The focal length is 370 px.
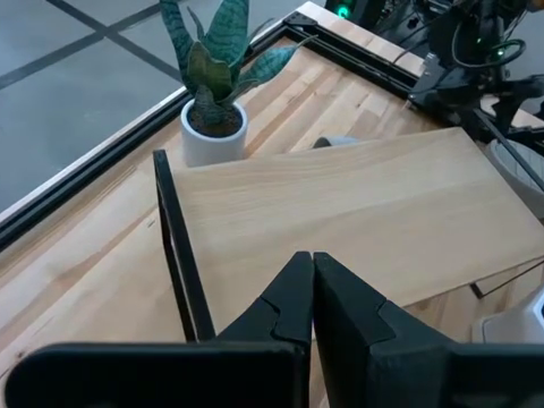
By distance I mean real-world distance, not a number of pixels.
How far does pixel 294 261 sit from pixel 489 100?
613 millimetres

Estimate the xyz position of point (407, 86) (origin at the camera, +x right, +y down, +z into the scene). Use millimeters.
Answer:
(282, -244, 754)

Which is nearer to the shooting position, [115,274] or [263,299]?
[263,299]

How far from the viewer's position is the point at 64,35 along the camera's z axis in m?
2.10

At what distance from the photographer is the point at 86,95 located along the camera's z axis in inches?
73.93

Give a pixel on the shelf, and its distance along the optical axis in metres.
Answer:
(350,215), 0.375 metres

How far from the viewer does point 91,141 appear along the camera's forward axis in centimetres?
172.5

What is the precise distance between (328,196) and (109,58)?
82.34 inches

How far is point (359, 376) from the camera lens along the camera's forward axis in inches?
2.45

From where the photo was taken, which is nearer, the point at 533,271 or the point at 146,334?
the point at 146,334

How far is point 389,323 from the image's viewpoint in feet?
0.21

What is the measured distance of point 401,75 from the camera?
2.535 feet

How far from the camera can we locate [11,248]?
0.44 metres

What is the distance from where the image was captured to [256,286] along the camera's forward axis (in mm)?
315

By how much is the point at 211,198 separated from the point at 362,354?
1.007ft

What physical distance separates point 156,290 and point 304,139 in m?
0.34

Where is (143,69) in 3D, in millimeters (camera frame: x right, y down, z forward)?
(-711, -744, 2055)

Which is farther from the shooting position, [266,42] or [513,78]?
[266,42]
